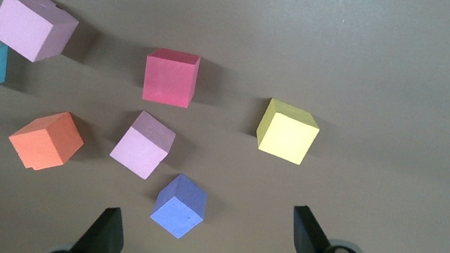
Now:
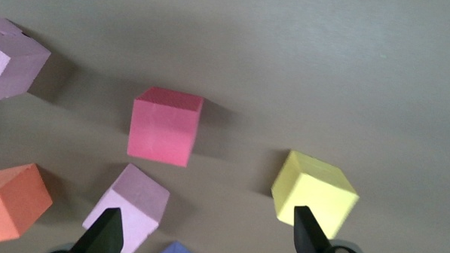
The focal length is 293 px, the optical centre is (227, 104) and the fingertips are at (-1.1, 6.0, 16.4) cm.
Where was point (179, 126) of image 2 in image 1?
[181, 76]
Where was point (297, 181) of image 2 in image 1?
[273, 118]
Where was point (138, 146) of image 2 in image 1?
[150, 92]
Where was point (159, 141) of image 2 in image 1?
[166, 88]
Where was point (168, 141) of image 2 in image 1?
[173, 88]
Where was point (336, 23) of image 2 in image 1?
out of view
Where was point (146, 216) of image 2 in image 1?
[158, 147]
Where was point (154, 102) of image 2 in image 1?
[162, 58]
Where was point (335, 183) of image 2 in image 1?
[303, 121]
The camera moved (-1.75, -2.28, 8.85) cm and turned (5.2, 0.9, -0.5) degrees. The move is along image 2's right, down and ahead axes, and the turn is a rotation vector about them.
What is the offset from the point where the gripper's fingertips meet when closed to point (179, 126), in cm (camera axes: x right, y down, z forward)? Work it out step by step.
Match in image 1: (181, 76)
Lens distortion: small
Without the rotation = (181, 76) rotated by (-5.2, -0.9, 0.5) degrees = (177, 102)
Disparity in y = 102 - 126 = -24 px
Pixels from centre = 102 - 104 = -2 px
Depth = (focal length · move down - pixels from centre · move ahead) / disparity = (293 · (-2.28) - (-2) · 8.85) / (-24) = (-668.04 - (-17.7)) / (-24) = -650.34 / (-24) = 27.1 cm
Right of the camera = (x - centre x) · depth / focal length = (179 - 227) · 27.1 / 293 = -4.4 cm
Down from the camera = (y - centre y) · depth / focal length = (126 - 104) · 27.1 / 293 = 2.0 cm
Offset = (right, down, depth) - fingertips = (-4.4, 2.0, 27.1) - (-1.1, 6.0, 16.4) = (-3.3, -4.0, 10.7) cm
Between the fingers? no
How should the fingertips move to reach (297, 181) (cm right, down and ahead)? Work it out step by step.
Match in image 1: (273, 118)
Lens distortion: small
Without the rotation = (273, 118) rotated by (-5.2, -0.9, 0.5) degrees = (268, 145)
Disparity in y = 145 - 181 = -36 px
Pixels from centre = 145 - 104 = 41 px
Depth = (focal length · move down - pixels from centre · move ahead) / disparity = (293 · (-2.28) - 41 · 8.85) / (-36) = (-668.04 - 362.85) / (-36) = -1030.89 / (-36) = 28.6 cm
Right of the camera = (x - centre x) · depth / focal length = (297 - 227) · 28.6 / 293 = 6.8 cm
Down from the camera = (y - centre y) · depth / focal length = (181 - 104) · 28.6 / 293 = 7.5 cm
Offset = (right, down, depth) - fingertips = (6.8, 7.5, 28.6) - (-1.1, 6.0, 16.4) = (7.9, 1.5, 12.2) cm
Between the fingers? no
